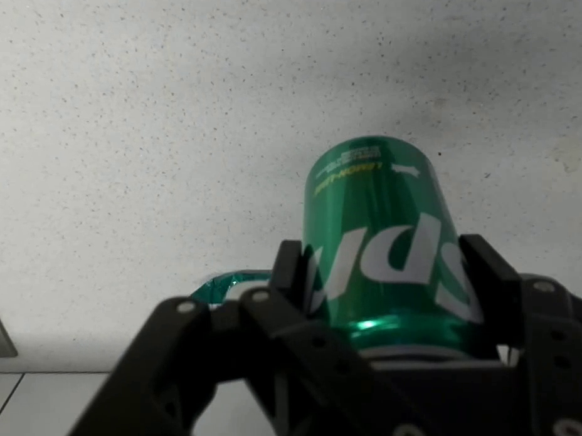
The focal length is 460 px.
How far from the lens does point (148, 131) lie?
0.443m

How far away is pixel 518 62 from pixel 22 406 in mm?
718

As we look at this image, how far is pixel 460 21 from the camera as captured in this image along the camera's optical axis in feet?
1.226

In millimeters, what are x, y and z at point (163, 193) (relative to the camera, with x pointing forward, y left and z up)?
(483, 134, 26)

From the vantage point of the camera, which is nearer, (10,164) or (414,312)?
(414,312)

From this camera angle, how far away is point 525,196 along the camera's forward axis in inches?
18.39

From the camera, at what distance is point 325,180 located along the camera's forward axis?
0.171 metres

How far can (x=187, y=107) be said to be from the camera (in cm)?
42.7

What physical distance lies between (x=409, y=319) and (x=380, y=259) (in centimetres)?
2.1

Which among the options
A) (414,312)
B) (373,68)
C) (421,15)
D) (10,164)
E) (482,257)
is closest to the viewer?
(414,312)

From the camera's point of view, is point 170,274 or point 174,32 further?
point 170,274

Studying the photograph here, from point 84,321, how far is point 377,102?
1.521 feet

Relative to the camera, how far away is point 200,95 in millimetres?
420

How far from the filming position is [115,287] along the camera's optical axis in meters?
0.564

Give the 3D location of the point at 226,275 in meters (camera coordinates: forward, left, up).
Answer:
(0.535, 0.075, -0.067)

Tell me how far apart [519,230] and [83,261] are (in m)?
0.495

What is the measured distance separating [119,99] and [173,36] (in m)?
0.081

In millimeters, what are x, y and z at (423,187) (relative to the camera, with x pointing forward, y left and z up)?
(159, -46, 11)

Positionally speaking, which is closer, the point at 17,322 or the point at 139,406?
the point at 139,406

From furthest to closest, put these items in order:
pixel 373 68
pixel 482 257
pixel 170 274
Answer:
pixel 170 274, pixel 373 68, pixel 482 257

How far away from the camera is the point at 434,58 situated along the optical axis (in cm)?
39.1

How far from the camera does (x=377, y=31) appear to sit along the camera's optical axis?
0.380 meters

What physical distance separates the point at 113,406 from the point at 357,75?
0.368m
